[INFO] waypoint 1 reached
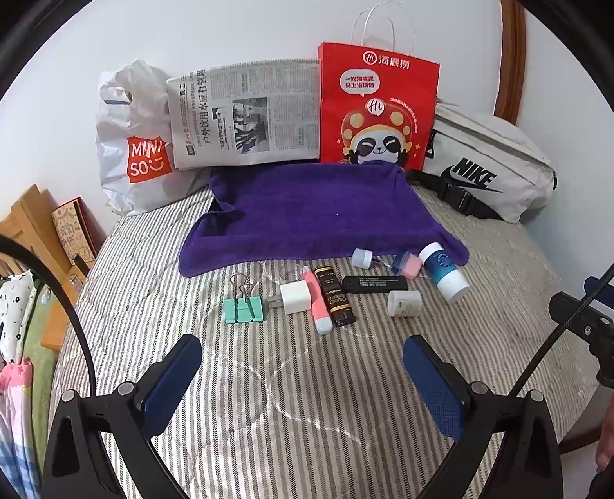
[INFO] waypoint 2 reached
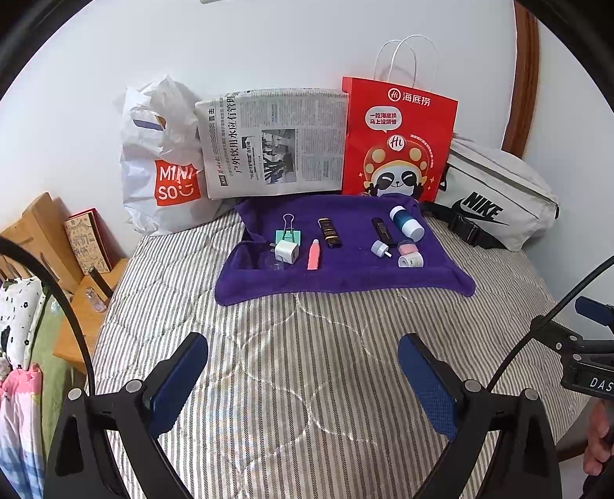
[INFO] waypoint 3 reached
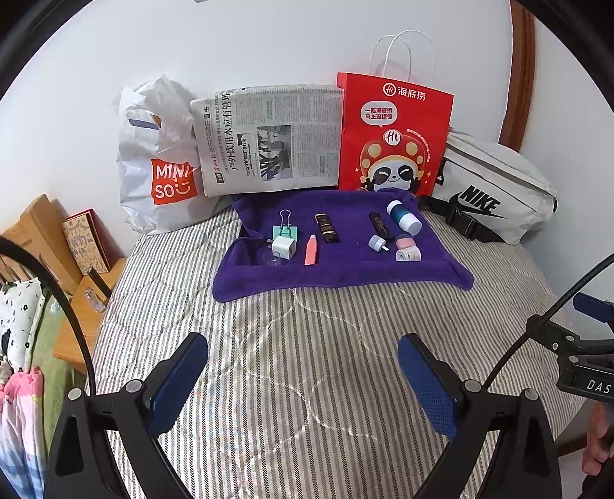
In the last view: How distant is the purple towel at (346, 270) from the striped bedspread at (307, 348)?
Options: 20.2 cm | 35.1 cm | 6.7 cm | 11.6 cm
11.6 cm
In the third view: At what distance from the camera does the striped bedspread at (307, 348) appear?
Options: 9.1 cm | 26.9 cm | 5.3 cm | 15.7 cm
26.9 cm
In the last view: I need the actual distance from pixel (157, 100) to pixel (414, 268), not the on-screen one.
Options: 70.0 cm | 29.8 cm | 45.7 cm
45.7 cm
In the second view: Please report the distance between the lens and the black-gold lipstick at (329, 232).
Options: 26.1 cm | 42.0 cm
42.0 cm
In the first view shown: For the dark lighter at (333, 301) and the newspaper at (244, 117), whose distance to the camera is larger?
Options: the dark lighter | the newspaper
the newspaper
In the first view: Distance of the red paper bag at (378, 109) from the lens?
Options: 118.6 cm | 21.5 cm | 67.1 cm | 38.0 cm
38.0 cm
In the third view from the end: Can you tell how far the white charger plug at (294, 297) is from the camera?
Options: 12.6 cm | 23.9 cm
23.9 cm
